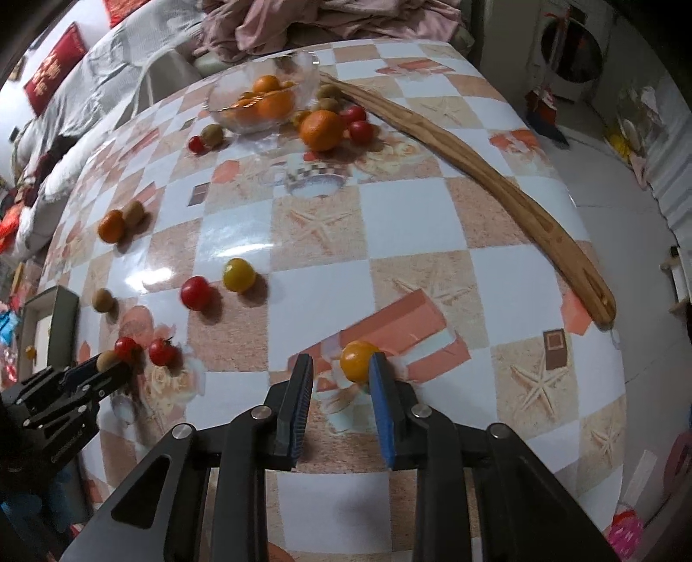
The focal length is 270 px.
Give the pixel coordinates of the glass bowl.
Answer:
[260, 104]

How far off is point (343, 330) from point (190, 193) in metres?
0.198

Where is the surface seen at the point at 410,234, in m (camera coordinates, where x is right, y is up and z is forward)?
(0.047, 0.040, 0.167)

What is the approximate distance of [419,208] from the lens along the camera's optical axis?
0.566 feet

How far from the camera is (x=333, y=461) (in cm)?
13.0

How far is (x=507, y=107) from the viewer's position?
198 millimetres

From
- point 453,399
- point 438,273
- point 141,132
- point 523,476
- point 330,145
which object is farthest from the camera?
point 141,132

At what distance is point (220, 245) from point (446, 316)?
0.166m

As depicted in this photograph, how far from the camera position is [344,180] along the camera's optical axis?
189 mm

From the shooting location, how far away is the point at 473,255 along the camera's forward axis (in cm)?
15.6

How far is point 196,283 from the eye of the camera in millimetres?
159

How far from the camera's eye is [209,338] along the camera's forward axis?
16.4 cm

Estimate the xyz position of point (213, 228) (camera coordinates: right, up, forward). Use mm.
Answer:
(-102, 54, 194)

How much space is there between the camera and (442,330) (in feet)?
0.476

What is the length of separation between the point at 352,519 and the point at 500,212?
0.743ft

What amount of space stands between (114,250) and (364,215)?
0.269 meters

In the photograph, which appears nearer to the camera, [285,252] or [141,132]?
[285,252]

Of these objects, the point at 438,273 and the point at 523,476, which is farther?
the point at 438,273
